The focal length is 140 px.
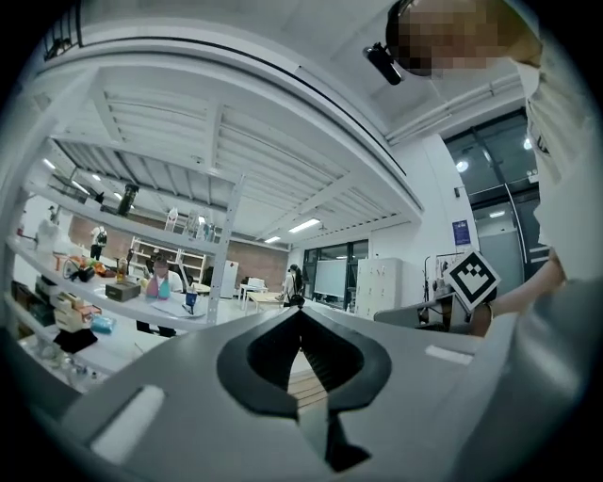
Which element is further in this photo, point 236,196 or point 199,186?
point 199,186

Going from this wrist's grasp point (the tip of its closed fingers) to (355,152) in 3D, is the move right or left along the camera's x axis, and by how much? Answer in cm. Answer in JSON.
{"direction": "right", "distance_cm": 59.2}

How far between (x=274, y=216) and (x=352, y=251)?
2.680 meters

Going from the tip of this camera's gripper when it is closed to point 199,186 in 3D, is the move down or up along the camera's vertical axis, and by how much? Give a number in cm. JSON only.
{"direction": "up", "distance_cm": 44.0}

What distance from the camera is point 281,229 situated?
476.8 centimetres

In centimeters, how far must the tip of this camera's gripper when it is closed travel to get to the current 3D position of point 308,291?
544.6

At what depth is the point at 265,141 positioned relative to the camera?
1.619 m

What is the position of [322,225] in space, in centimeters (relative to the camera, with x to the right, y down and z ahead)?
(51.4, -32.4, 344.3)

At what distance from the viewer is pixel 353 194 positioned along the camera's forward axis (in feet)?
8.408

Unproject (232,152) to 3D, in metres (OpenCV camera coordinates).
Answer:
(-1.020, -1.279, 1.789)

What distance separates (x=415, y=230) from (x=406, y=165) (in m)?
1.836

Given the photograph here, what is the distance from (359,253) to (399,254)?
139.7 cm

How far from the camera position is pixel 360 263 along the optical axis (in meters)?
3.256

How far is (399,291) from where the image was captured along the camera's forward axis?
250.5 centimetres

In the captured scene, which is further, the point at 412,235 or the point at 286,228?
the point at 286,228

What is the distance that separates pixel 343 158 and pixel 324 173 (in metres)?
0.654

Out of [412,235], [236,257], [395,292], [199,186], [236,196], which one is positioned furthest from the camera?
[236,257]

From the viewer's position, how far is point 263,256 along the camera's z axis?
5613 mm

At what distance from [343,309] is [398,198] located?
11.450 feet

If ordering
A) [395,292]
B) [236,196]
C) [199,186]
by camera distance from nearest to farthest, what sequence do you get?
[236,196]
[199,186]
[395,292]

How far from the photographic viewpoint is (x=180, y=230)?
440.4cm

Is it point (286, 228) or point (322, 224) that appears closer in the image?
point (322, 224)

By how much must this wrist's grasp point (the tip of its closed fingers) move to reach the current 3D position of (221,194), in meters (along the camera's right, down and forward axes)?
(-0.613, -0.391, 0.866)

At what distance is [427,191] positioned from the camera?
2.542m

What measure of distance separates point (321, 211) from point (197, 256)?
190.79 inches

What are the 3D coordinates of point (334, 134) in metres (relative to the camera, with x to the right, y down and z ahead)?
(0.327, -1.062, 1.236)

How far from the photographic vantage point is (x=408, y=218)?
2556 millimetres
